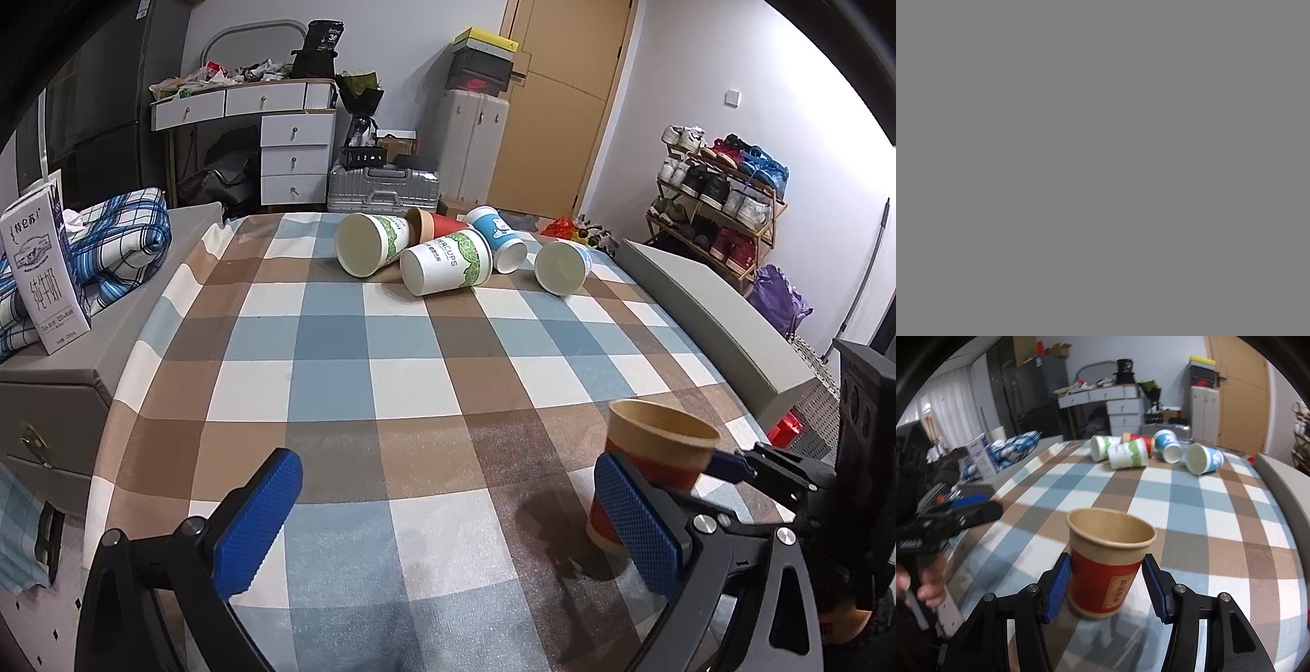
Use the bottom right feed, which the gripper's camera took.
* **camera-to-checked tablecloth at x=1194, y=501 distance:** 25 cm.
* **closer to viewer pixel x=1074, y=431 vs pixel x=1074, y=520:** Pixel x=1074, y=520.
* **pixel x=1014, y=439 depth estimate:** 47 cm.
* **direct distance pixel x=1211, y=410–the checked tablecloth at x=1194, y=501:** 147 cm.
* **pixel x=1074, y=431 to pixel x=1014, y=439 straight line:** 161 cm.
* **range to pixel x=1211, y=410:** 100 cm.
* **far object pixel x=1103, y=611 vs pixel x=1219, y=529:** Pixel x=1219, y=529.
* **pixel x=1042, y=555 depth value:** 20 cm.
